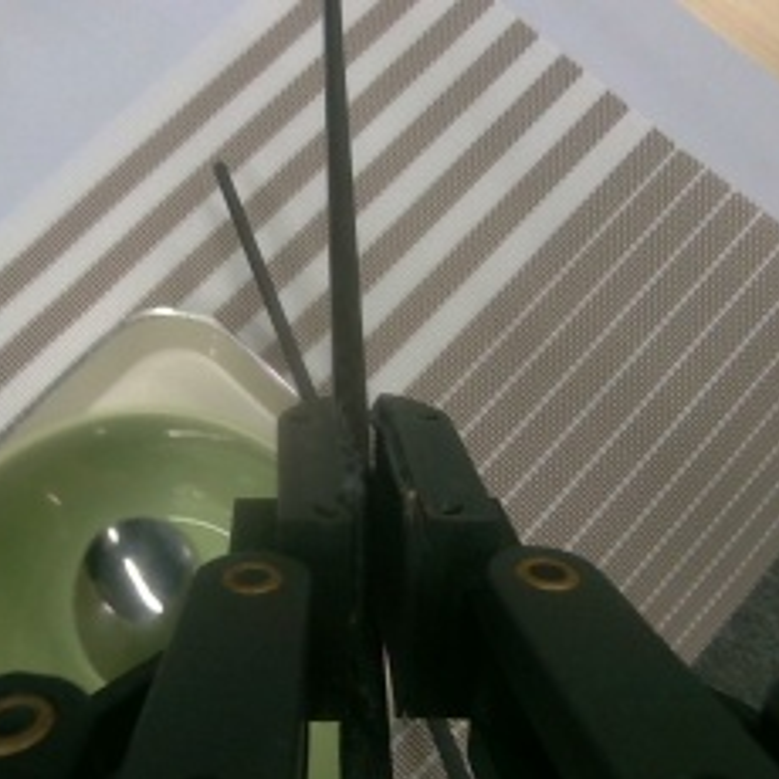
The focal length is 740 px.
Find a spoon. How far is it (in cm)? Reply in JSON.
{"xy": [140, 563], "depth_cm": 22.2}
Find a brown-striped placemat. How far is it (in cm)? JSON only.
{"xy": [621, 326], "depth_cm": 26.1}
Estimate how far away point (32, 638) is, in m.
0.222
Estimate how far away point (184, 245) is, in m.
0.269
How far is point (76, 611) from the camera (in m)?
0.216
